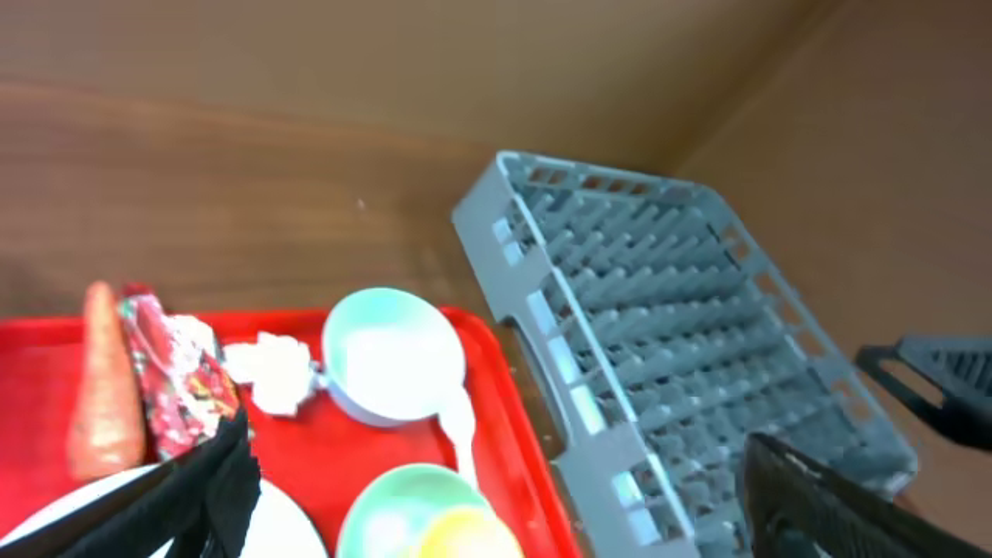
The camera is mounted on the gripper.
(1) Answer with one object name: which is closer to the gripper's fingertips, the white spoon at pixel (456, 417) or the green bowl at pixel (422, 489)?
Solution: the green bowl
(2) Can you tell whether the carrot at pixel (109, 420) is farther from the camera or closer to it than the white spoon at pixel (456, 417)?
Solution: closer
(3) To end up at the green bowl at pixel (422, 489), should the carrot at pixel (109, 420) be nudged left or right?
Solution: right
